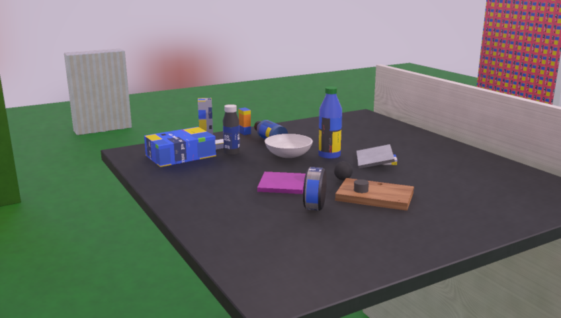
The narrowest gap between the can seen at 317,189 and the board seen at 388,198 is 24 mm.
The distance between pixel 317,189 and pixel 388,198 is 165 mm.
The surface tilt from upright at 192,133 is 90 degrees.
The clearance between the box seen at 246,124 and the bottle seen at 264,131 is 15 mm.
